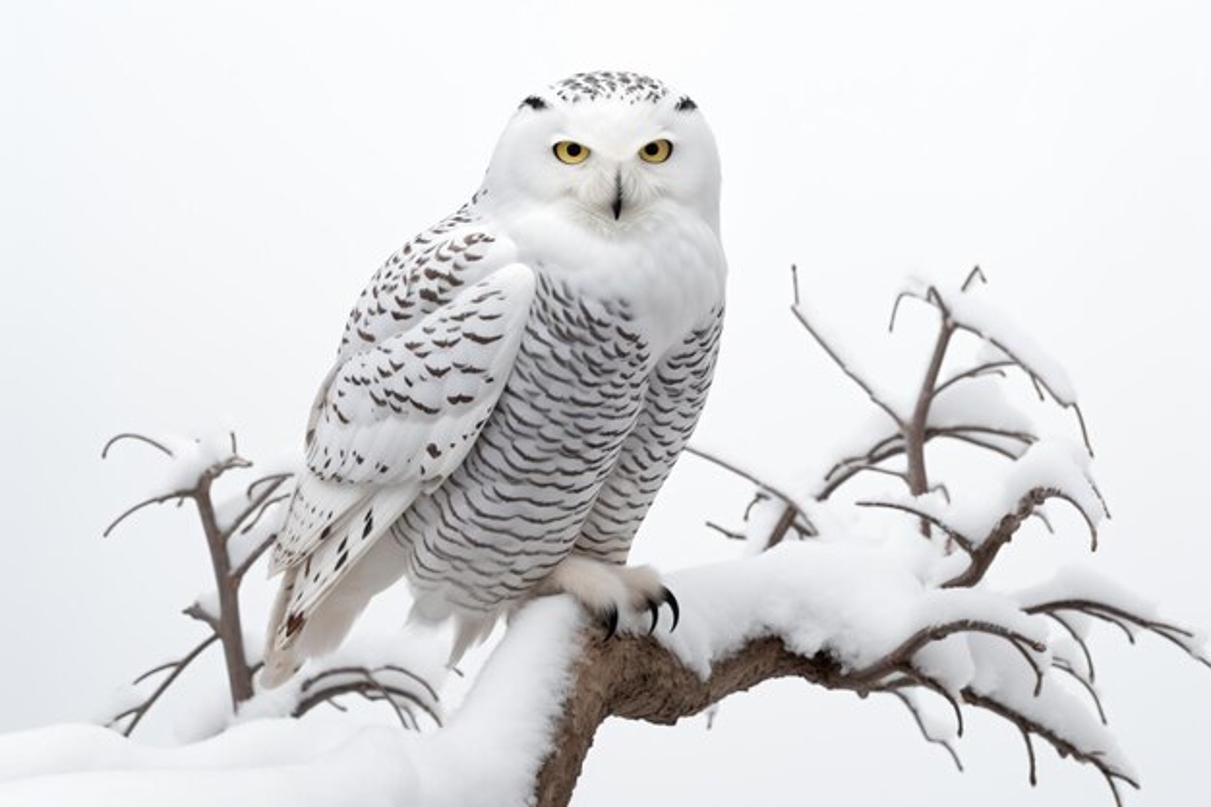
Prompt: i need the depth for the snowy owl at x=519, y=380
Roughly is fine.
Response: approx. 6 feet

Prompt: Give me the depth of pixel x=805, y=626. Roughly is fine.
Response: approx. 6 feet

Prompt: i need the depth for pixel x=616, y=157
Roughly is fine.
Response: approx. 5 feet

